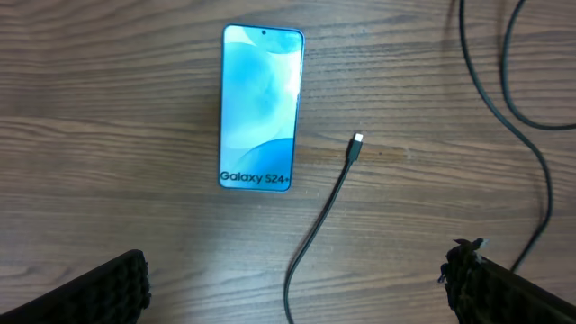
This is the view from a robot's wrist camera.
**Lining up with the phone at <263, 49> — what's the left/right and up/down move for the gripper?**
Left by 23 millimetres; up by 47 millimetres

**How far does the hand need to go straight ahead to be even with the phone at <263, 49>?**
214 millimetres

